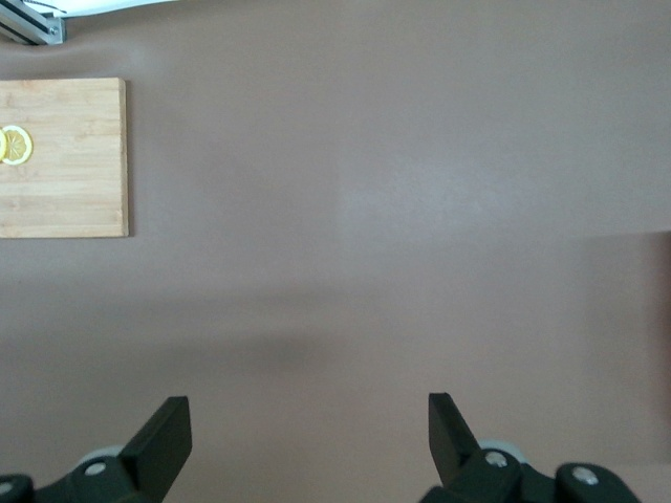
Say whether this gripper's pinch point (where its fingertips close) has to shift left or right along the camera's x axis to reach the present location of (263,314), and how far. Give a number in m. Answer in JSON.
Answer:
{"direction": "left", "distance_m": 0.101}

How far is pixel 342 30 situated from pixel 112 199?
1.387ft

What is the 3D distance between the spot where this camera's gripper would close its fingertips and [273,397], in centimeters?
48.6

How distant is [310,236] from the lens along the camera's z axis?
1.981 ft

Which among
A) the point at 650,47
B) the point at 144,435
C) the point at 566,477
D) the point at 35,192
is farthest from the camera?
the point at 35,192

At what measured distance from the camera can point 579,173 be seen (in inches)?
22.65

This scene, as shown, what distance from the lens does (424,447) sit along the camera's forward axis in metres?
0.600

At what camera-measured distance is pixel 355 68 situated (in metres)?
0.592

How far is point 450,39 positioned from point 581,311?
43.7cm

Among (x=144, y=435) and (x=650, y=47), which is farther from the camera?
(x=650, y=47)

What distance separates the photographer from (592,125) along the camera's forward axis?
57.2 cm

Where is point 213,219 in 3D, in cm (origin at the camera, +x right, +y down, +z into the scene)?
(-18.8, -5.1, 61.3)

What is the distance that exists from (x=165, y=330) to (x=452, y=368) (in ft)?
1.436

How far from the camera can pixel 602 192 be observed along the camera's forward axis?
574 mm

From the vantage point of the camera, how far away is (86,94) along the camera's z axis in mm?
603

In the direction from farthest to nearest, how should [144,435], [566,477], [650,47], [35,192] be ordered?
[35,192] → [650,47] → [144,435] → [566,477]

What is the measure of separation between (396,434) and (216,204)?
0.438 meters

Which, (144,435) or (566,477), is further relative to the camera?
(144,435)

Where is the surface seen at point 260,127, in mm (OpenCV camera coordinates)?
(-116, -188, 604)

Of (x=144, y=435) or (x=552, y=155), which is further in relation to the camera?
(x=552, y=155)

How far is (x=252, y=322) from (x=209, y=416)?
0.534 ft

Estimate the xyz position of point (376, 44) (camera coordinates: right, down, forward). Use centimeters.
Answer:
(5.7, -30.5, 58.9)

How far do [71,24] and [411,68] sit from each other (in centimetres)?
52.5

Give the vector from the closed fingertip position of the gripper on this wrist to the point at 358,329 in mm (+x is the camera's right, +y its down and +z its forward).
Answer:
(40, 54, 439)

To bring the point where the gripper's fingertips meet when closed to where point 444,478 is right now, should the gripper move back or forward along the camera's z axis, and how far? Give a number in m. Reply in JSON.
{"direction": "back", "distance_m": 0.034}

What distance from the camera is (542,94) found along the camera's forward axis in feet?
1.887

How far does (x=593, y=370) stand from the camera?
1.909 ft
